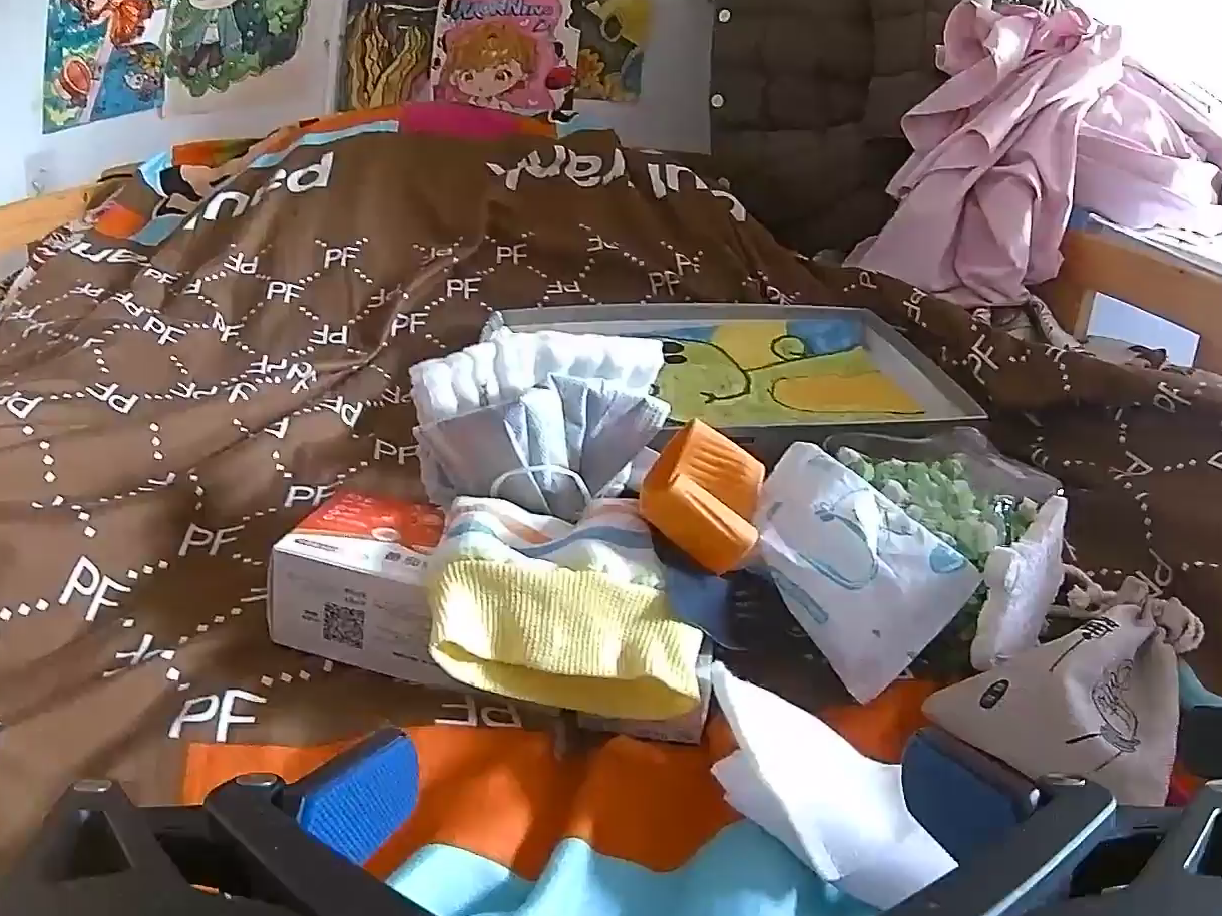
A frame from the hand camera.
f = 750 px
> Moving the white tissue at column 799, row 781 which way, right or left, would make it more off-centre in the picture?
Right.
> After a pan to centre the white tissue that stops halfway, on which side of centre does the white tissue remain, left or right?
Right.
